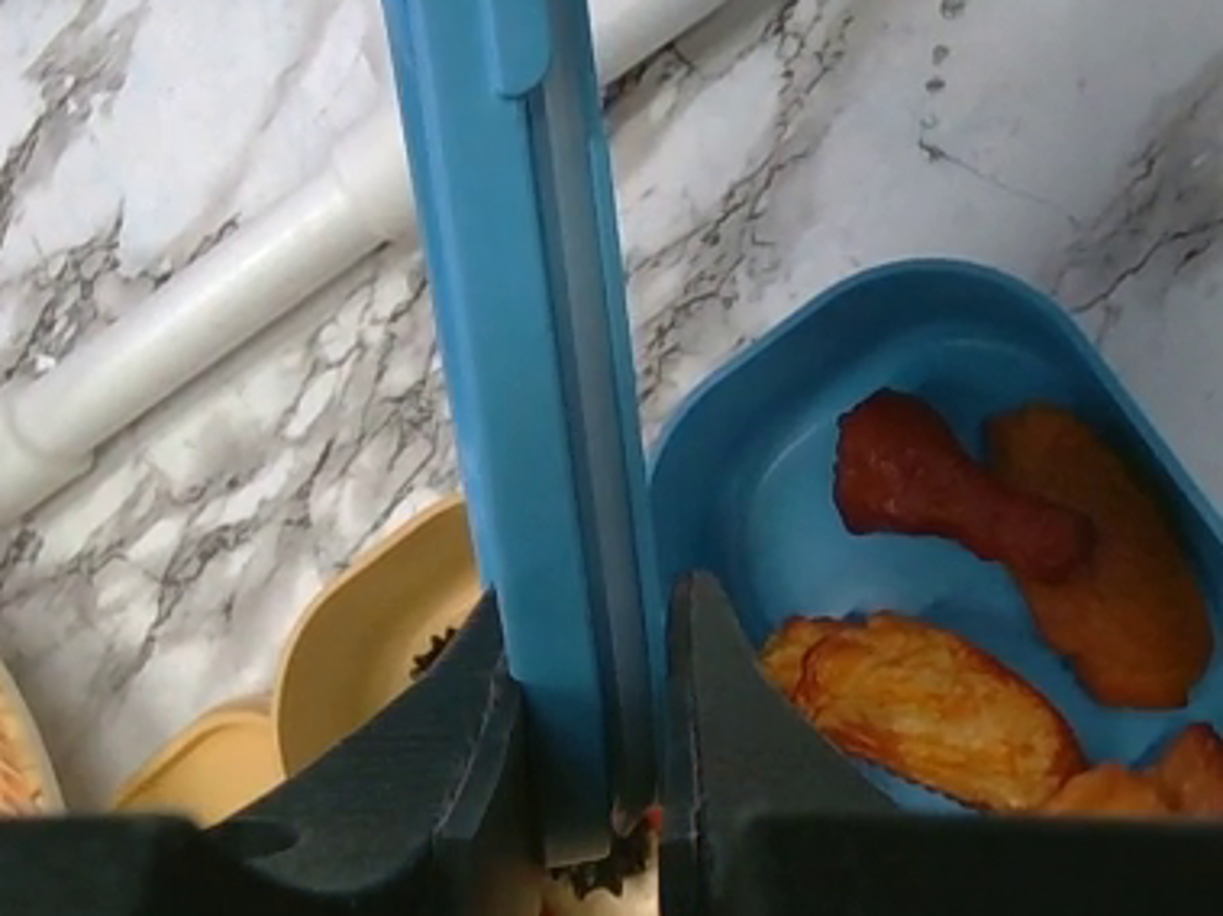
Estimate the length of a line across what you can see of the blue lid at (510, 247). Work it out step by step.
True size ≈ 1.5 cm
Edge pixels: (429, 257), (615, 236)
Apparent size = √((615 − 429)² + (257 − 236)²) = 187 px
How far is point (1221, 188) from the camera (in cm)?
27.0
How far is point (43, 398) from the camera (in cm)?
36.2
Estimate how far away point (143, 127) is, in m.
0.401
